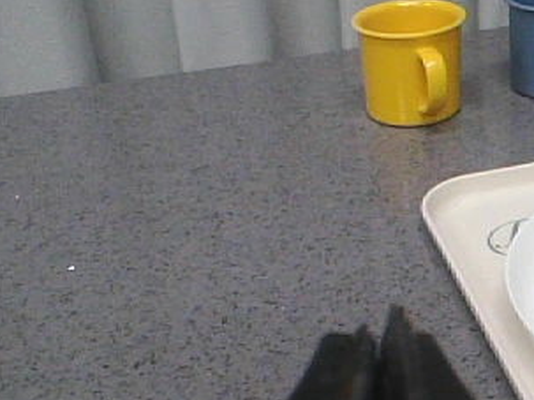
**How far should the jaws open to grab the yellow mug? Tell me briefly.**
Maybe 6.8 centimeters.

